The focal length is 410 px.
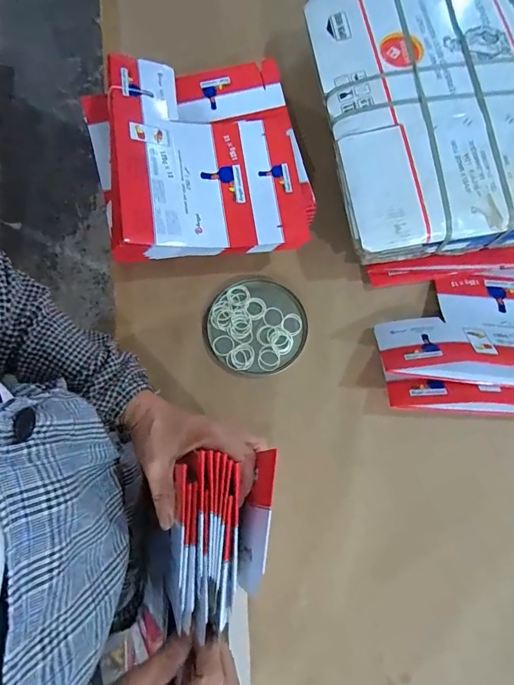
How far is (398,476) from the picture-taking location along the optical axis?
0.65m

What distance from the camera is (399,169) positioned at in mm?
654

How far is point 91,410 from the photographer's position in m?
0.34

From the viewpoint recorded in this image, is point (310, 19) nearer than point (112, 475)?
No

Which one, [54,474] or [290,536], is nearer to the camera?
[54,474]

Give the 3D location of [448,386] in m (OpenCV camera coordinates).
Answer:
(0.296, 0.067, 0.639)

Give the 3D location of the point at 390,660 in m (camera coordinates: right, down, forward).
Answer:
(0.192, 0.458, 0.612)

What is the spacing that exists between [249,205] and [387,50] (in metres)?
0.38

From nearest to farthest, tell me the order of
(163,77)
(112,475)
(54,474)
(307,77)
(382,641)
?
(54,474) < (112,475) < (382,641) < (163,77) < (307,77)

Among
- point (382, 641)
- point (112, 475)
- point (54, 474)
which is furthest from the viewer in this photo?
point (382, 641)

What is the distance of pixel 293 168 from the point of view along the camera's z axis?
702 millimetres

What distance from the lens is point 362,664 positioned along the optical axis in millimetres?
617

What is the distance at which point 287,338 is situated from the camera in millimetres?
707

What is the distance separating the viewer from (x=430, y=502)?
0.63 metres

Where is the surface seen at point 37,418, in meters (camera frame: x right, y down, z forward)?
(-0.135, 0.046, 0.254)

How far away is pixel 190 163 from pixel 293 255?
0.23 meters

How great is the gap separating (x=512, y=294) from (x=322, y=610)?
23.89 inches

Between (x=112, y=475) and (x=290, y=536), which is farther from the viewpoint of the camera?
(x=290, y=536)

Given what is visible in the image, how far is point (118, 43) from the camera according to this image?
90.1 centimetres

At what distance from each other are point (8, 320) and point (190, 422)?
18.7cm

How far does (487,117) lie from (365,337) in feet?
1.38

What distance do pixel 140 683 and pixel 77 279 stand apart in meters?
1.44

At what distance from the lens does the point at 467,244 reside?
2.230 feet
